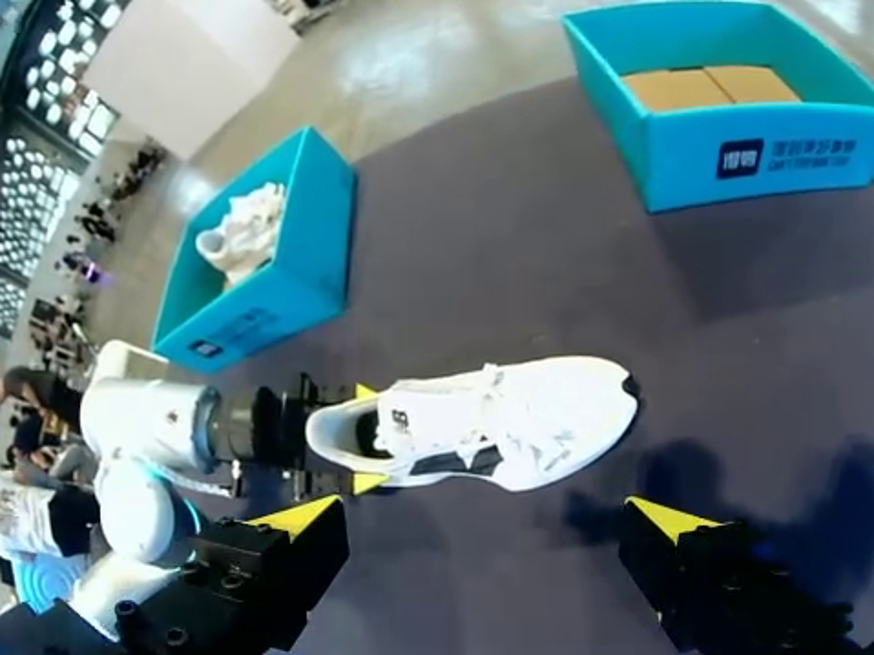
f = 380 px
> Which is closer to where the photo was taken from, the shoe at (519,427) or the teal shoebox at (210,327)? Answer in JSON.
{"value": "shoe"}
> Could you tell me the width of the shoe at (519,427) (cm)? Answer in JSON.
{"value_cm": 9.1}
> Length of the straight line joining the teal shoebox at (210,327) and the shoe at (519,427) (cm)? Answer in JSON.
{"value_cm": 47.2}
